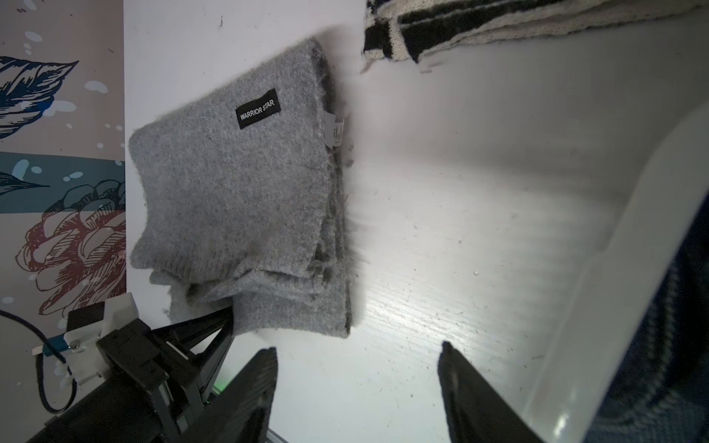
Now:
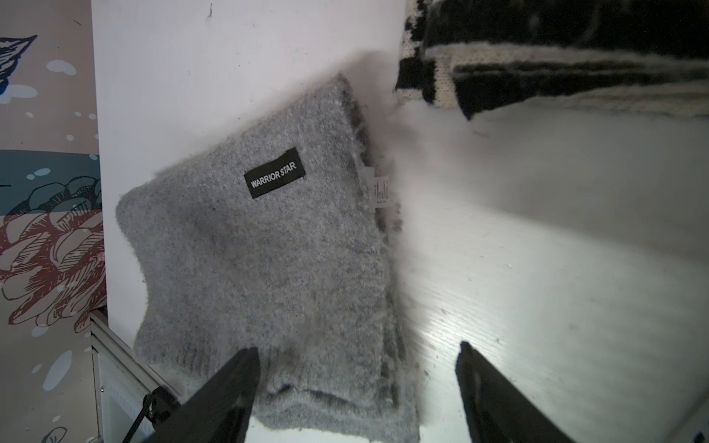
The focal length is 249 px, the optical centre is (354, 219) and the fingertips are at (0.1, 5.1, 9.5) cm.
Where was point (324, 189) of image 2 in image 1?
[292, 122]
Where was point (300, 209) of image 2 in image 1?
[275, 138]
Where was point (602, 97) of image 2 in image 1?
[505, 29]
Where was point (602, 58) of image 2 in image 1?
out of view
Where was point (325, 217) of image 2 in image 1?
[292, 145]
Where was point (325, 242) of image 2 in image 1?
[290, 164]
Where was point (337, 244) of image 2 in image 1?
[298, 164]
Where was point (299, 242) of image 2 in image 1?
[272, 165]
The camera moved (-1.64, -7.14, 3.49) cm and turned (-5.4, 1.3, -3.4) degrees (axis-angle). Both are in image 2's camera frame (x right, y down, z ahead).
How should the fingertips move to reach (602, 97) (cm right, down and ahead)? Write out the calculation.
Match in image 1: (505, 29)
Lens distortion: small, but non-square pixels can throw off triangulation
Depth ≈ 11.8 cm
Right of the camera ≈ 11.8 cm
Down from the camera ≈ -5.4 cm
Offset = (right, down, depth) - fingertips = (11.8, -5.4, 11.8) - (0.1, 5.1, 9.5) = (11.7, -10.5, 2.3) cm
If I closed now, would that point be between the fingertips? no
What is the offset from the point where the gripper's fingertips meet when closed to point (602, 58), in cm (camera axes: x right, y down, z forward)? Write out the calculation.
Match in image 1: out of view, so can't triangulate
Depth ≈ 9.6 cm
Right of the camera ≈ 9.7 cm
Down from the camera ≈ -5.8 cm
Offset = (right, down, depth) - fingertips = (9.7, -5.8, 9.6) - (0.1, 5.1, 9.5) = (9.6, -10.9, 0.1) cm
If I closed now, would that point be between the fingertips? no
